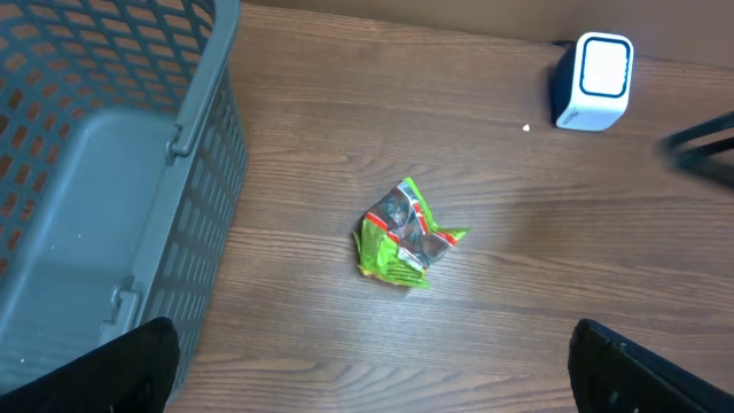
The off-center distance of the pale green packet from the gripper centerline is 44 millimeters right.
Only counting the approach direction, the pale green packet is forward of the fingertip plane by 343 millimeters.
